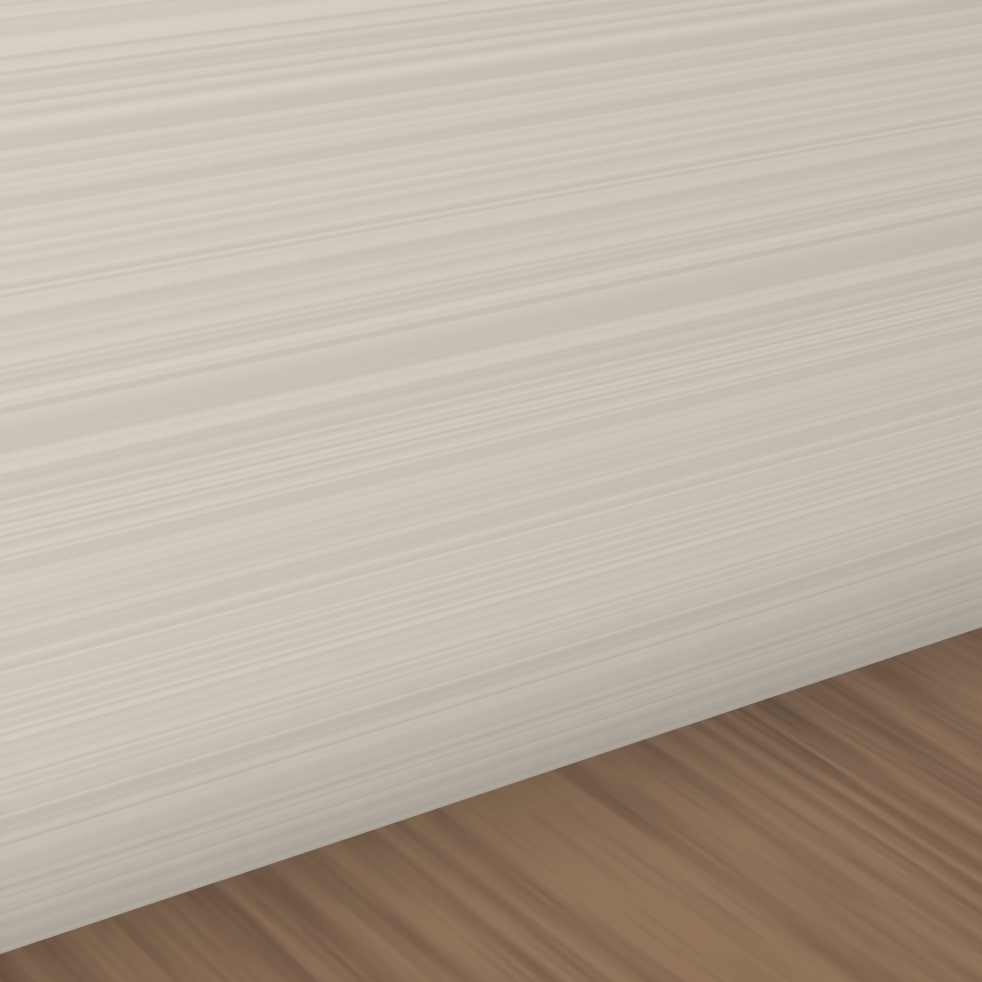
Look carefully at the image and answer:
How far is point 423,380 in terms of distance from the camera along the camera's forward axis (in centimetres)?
46.4

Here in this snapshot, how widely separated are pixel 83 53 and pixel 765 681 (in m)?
0.200

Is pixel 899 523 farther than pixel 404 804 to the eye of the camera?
Yes

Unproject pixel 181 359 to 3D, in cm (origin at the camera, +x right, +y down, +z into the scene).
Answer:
(-4.7, -2.0, 43.2)

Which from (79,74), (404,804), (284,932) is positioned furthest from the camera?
(404,804)

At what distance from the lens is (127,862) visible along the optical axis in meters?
0.457

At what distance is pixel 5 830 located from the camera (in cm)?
43.9

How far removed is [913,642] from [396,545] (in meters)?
0.138

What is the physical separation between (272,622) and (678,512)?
0.287 feet

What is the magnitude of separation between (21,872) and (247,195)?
111 mm

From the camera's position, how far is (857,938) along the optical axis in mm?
461

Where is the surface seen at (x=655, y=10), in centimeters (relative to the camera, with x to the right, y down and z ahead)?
(2.7, -7.9, 47.0)

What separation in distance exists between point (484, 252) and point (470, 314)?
0.010 metres

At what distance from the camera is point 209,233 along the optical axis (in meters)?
0.428

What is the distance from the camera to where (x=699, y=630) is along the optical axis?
52.5cm

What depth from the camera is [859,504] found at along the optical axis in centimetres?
54.2

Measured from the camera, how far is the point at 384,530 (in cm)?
46.9

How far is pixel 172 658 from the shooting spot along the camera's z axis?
449mm

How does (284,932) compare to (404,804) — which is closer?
(284,932)

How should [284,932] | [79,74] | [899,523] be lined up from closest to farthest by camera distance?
1. [79,74]
2. [284,932]
3. [899,523]

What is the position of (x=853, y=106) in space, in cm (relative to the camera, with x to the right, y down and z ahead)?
(6.4, -6.8, 50.7)

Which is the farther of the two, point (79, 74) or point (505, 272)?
point (505, 272)

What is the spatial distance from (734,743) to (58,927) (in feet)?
0.446
